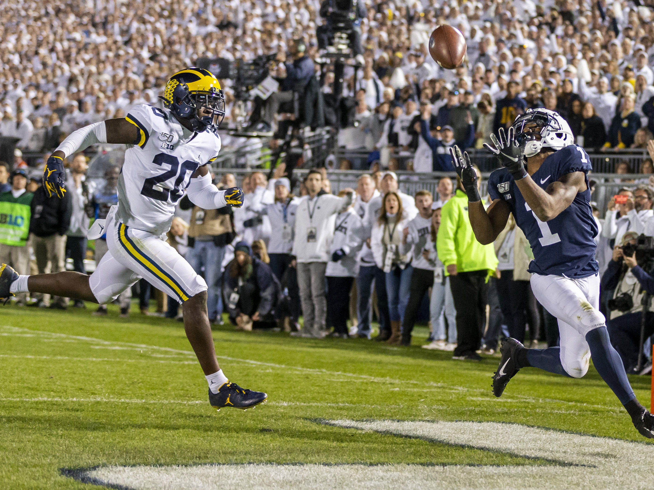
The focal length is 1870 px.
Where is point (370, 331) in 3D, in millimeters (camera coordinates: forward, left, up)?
(23405, -545, -1079)

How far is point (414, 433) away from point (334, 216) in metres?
13.4

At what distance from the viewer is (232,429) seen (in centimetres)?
1022

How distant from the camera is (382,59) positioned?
35.2m

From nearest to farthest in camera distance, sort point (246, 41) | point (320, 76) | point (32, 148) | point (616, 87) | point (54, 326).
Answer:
point (54, 326) → point (616, 87) → point (320, 76) → point (32, 148) → point (246, 41)

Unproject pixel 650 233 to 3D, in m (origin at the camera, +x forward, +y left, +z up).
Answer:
(18.32, -3.17, 0.12)

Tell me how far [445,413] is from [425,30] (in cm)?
2768

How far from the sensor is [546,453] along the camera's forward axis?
9.18 m

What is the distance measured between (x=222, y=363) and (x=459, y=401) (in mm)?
4020

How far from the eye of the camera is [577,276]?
9.91 m

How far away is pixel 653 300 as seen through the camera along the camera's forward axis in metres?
17.0

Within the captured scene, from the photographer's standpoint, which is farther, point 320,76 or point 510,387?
point 320,76

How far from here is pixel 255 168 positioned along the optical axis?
112ft

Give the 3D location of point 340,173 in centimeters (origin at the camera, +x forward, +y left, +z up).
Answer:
(2875, -20, 110)

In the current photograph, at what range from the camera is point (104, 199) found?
27.5m

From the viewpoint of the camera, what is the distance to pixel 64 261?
27.5 meters

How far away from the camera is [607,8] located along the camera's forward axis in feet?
116

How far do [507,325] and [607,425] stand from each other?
34.0 feet

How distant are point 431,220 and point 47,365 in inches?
291

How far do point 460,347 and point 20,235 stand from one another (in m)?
9.96

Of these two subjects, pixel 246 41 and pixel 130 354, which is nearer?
pixel 130 354

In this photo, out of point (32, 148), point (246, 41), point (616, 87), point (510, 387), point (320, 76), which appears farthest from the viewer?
point (246, 41)

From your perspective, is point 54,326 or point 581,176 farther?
point 54,326
